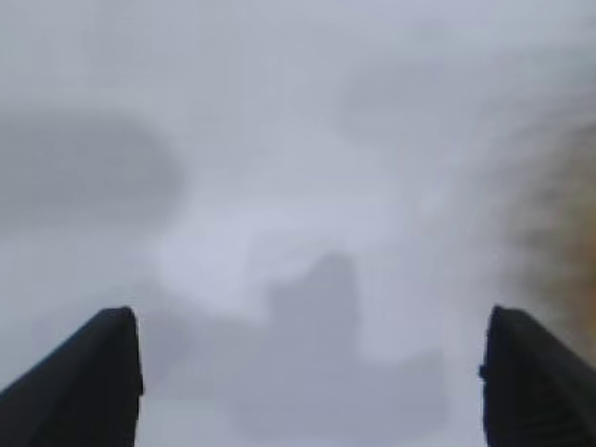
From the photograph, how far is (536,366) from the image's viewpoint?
99 mm

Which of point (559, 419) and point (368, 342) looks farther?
point (368, 342)

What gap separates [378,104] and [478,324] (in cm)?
7.0

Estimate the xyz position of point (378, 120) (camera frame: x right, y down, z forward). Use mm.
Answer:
(23, -30, 213)

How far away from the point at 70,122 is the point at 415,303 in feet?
0.355

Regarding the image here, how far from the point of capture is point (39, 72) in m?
0.202

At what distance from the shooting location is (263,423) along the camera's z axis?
0.204 m

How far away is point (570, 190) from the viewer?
0.218 metres

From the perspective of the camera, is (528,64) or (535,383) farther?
(528,64)

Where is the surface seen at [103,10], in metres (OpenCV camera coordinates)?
(-0.054, -0.059, 0.205)

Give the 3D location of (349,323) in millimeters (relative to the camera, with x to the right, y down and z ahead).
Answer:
(14, 28, 208)

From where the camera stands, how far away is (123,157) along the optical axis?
0.204 m

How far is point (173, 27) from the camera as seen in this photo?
0.679 feet

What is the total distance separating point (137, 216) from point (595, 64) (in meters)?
0.143

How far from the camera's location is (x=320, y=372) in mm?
207

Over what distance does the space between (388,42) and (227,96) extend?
50 millimetres

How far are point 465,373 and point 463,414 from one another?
0.037ft

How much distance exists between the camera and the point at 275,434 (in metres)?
0.205

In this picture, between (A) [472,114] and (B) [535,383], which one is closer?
(B) [535,383]

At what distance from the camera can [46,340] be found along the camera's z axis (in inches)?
7.86
